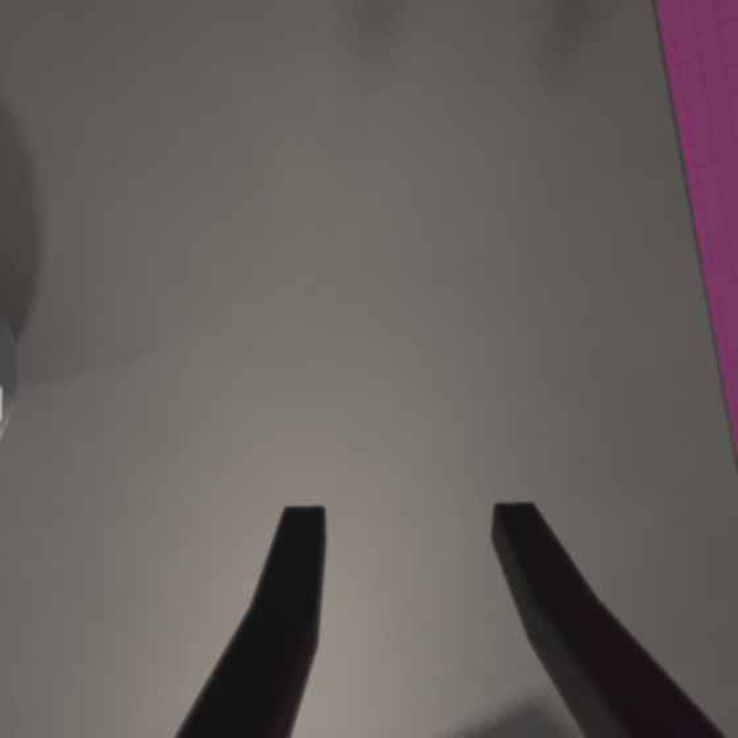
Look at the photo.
Q1. What's the camera's distance to pixel (319, 268) (mm)?
A1. Depth: 160 millimetres.

Q2. What's the camera's distance to pixel (224, 117) (mm)?
A2. Depth: 145 millimetres.

Q3. What's the camera's distance to pixel (186, 693) (mm)?
A3. Depth: 232 millimetres.

Q4. What's the camera's distance to pixel (198, 232) (mm)?
A4. Depth: 156 millimetres.

Q5. What's the camera's distance to pixel (402, 402) (mm)?
A5. Depth: 178 millimetres.

Q6. What's the camera's distance to pixel (247, 37) (mm)?
A6. Depth: 137 millimetres.

